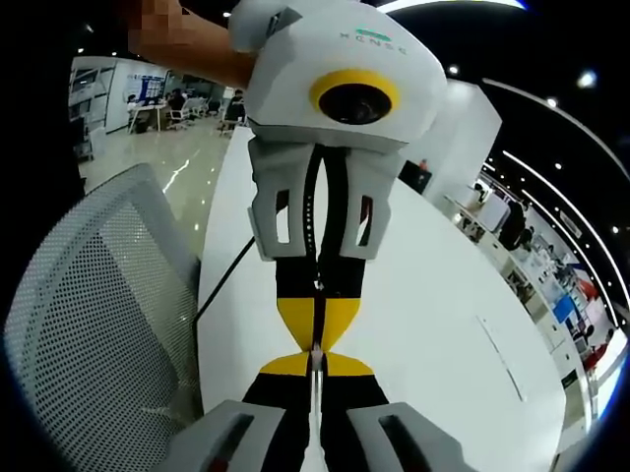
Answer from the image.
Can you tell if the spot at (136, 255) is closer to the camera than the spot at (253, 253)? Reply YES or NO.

YES

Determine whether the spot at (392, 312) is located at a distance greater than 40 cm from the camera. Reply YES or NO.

NO

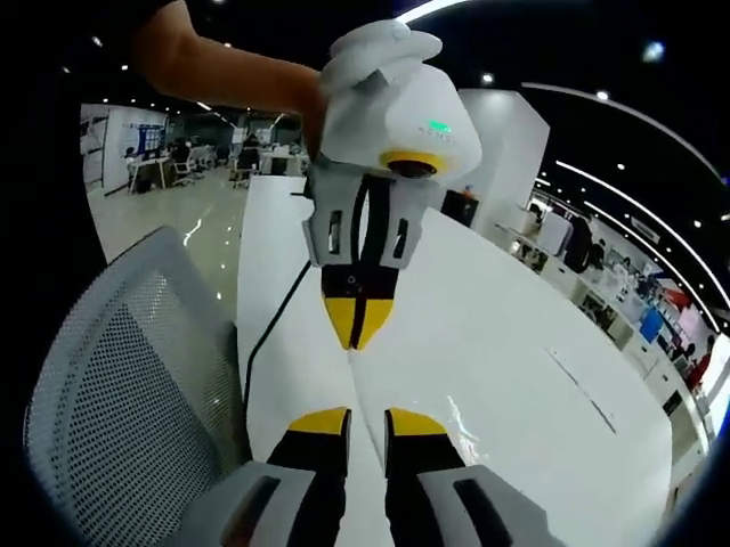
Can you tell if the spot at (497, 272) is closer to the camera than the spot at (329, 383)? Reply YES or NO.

NO

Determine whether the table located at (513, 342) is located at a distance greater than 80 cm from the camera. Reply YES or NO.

NO

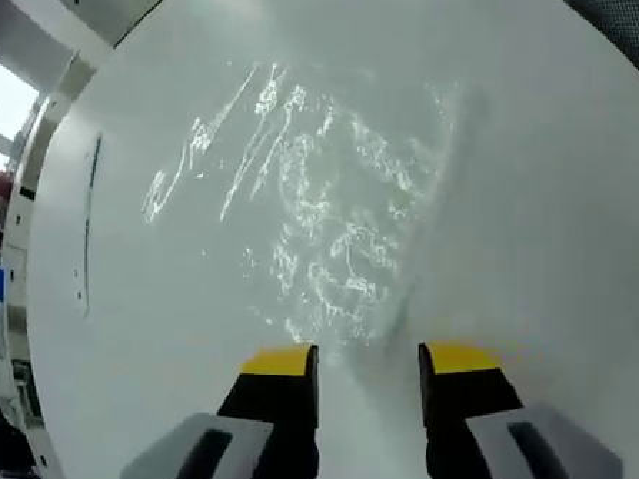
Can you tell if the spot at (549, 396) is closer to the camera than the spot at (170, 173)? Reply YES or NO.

YES

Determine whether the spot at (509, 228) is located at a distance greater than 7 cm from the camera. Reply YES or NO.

YES

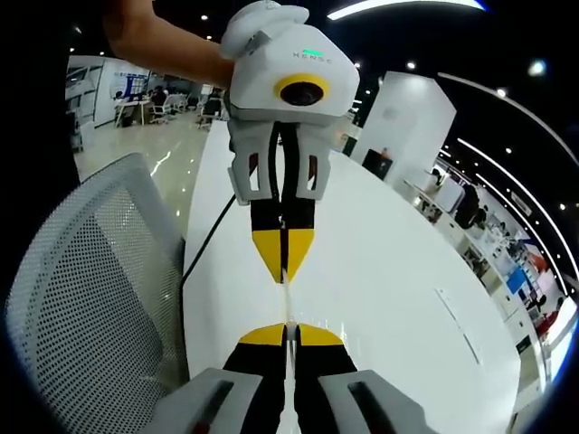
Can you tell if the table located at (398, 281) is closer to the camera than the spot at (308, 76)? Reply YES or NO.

NO

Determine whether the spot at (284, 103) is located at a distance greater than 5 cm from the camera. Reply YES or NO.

YES

